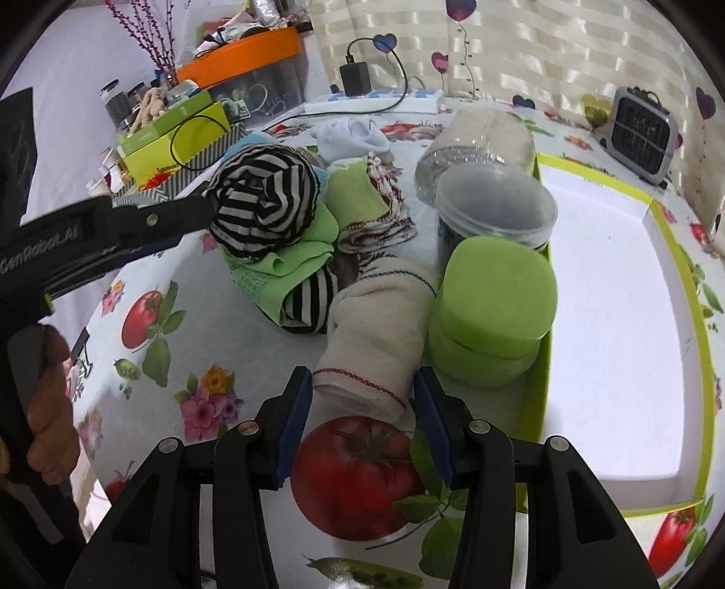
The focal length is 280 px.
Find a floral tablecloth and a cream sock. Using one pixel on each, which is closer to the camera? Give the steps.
Floral tablecloth: pixel (181, 363), depth ≈ 17.3 cm
Cream sock: pixel (375, 345), depth ≈ 11.4 cm
Comparison: 11.4 < 17.3
Answer: cream sock
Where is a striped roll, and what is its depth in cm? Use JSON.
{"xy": [263, 209], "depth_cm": 14.9}
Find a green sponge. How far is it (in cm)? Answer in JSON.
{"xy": [493, 308], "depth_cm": 9.2}
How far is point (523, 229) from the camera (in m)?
0.112
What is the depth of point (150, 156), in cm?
37.9
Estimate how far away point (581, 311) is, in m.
0.139
